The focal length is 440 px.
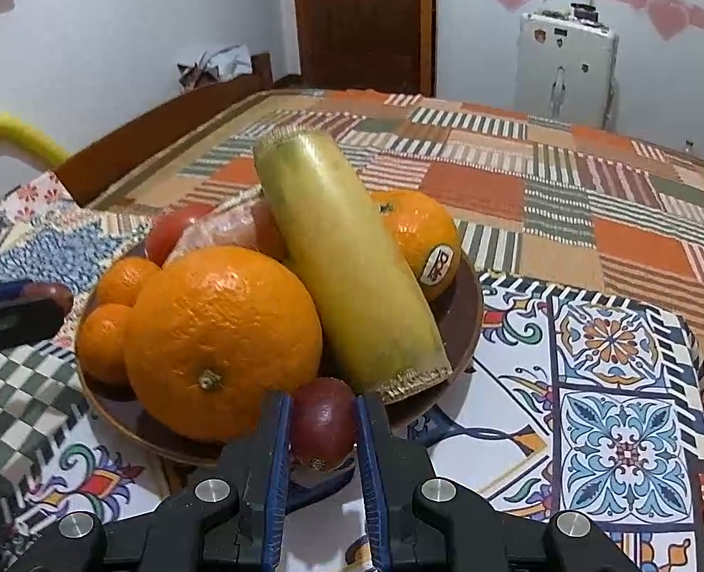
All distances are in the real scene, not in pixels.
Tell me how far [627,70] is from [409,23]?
4.136ft

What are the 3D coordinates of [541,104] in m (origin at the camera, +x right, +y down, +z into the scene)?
(0.721, -0.681, 1.458)

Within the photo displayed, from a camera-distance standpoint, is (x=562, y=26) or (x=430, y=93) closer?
(x=562, y=26)

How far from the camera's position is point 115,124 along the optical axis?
1.442 m

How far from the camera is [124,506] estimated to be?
0.138m

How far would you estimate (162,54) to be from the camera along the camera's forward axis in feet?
5.158

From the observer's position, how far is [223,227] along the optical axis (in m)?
0.180

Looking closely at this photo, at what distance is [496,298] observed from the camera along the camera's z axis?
231mm

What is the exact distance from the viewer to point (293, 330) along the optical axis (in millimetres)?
129

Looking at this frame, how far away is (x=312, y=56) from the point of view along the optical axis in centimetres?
255.4

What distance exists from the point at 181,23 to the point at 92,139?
727 millimetres

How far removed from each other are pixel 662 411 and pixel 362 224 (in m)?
0.164

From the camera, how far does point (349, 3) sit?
2.253m

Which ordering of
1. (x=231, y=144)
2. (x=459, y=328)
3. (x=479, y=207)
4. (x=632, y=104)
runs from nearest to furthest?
(x=459, y=328) → (x=479, y=207) → (x=231, y=144) → (x=632, y=104)

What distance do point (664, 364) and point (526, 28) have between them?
1560mm

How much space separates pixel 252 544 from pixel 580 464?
141mm

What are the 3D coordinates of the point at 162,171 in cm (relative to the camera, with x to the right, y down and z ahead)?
(-39.3, -24.3, 84.6)

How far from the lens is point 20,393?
179mm

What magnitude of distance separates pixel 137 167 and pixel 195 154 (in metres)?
0.132

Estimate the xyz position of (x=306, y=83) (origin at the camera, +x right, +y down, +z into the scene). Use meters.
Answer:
(-0.277, -1.331, 2.686)

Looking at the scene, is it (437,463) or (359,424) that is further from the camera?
(437,463)

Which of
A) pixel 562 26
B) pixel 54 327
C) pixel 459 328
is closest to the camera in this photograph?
pixel 54 327

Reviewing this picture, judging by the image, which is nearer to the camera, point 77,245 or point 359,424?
point 359,424
